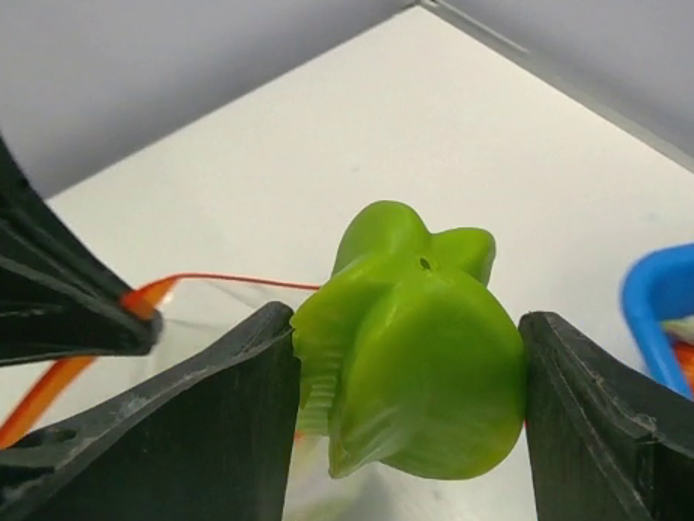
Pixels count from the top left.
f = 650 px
> Say how far point column 554, row 470 is from point column 509, row 157.
Options: 57.5 centimeters | 124.6 centimeters
57.5 centimeters
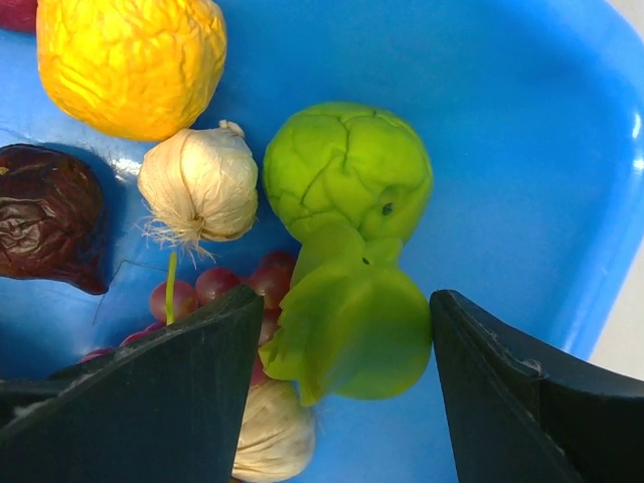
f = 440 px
> Say how far point column 375, row 136 is from point column 425, row 30.
Options: 6.2 centimeters | 1.7 centimeters | 2.6 centimeters | 4.0 centimeters
4.0 centimeters
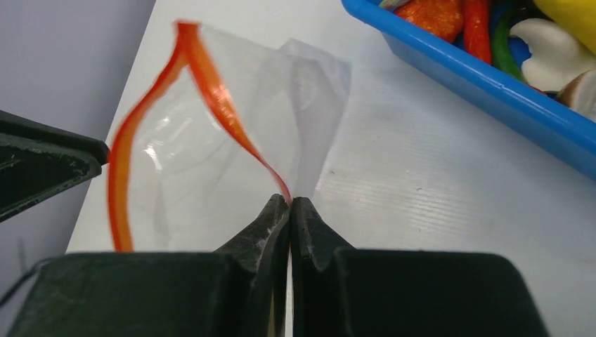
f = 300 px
> Say how far point column 198, row 197 is from point column 324, row 200.
Options: 161.5 centimeters | 37.5 centimeters | 18.1 centimeters | 77.9 centimeters
18.1 centimeters
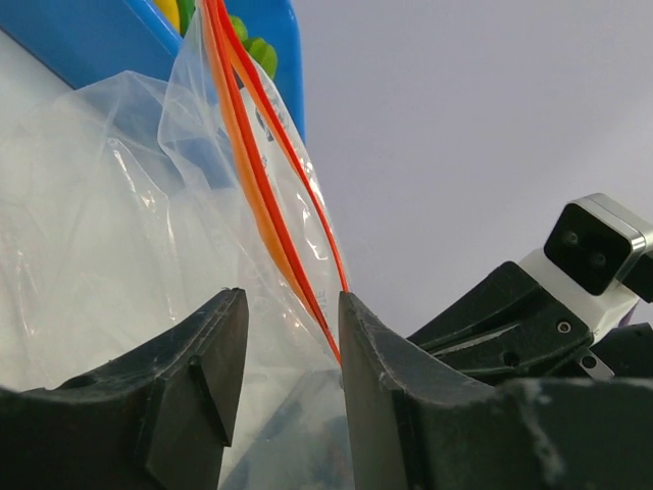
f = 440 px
> Say how far point column 526, row 286 is from point column 179, row 411.
Options: 37.4 centimeters | 21.5 centimeters | 65.0 centimeters | 12.3 centimeters
21.5 centimeters
